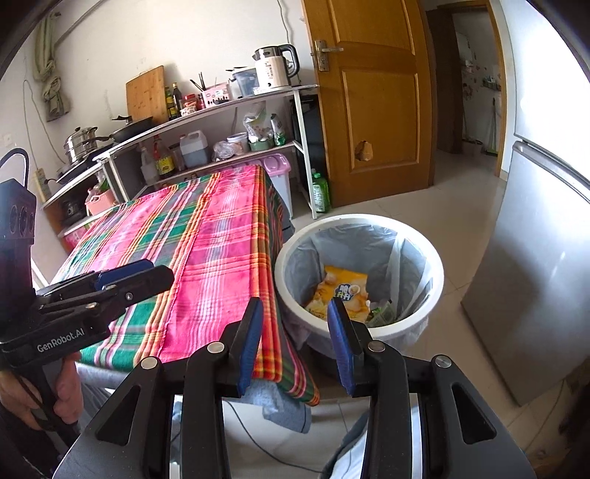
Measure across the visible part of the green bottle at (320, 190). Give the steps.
True size ≈ 22.9 cm
Endpoints: (318, 172), (323, 212)
Size in pixels = √((323 - 318)² + (212 - 172)²) = 40 px
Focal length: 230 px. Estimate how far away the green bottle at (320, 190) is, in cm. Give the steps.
Depth = focal length · true size / size in pixels = 230 · 22.9 / 40 = 131.7 cm
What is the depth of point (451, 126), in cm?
183.4
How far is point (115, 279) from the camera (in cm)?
14.7
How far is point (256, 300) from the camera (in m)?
0.113
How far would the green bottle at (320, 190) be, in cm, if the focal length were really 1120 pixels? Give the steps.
Depth = focal length · true size / size in pixels = 1120 · 22.9 / 40 = 641.2 cm
